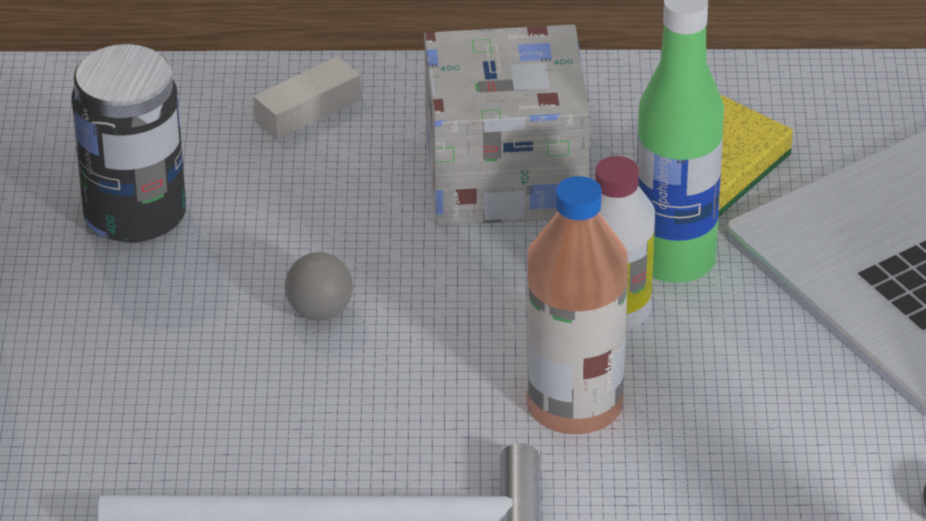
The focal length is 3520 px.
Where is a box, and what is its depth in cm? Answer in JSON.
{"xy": [504, 121], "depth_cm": 252.9}
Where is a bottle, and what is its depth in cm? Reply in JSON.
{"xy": [576, 315], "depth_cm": 235.1}
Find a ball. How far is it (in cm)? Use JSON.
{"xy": [318, 286], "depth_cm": 248.0}
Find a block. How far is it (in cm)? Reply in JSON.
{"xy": [307, 98], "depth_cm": 266.6}
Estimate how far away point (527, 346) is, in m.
2.407
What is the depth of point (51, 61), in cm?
274.1
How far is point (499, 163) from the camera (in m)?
2.555
